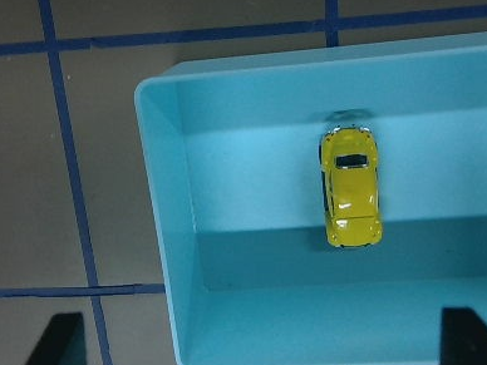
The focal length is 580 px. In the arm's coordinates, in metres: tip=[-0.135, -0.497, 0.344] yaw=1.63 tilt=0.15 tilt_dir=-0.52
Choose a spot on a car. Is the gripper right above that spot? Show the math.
Car: at (348, 149)
Going straight down, the gripper lands at: (263, 85)
Offset right in the picture ≈ 0.068 m
Offset up in the picture ≈ -0.049 m
Picture right, in the arm's axes = (cos(yaw), sin(yaw)) = (cos(1.63), sin(1.63)) = (-0.059, 0.998)
Picture up, in the arm's axes = (-sin(yaw), cos(yaw)) = (-0.998, -0.059)
Move = offset right · picture right + offset up · picture up = 0.068 · (-0.059, 0.998) + (-0.049) · (-0.998, -0.059) = (0.045, 0.071) m
New position = tip + move = (-0.135, -0.497) + (0.045, 0.071) = (-0.090, -0.426) m
Distance to move = √(0.045² + 0.071²) = 0.084 m
Lined up (within 0.02 m)? 0.084 ≥ 0.02, so no
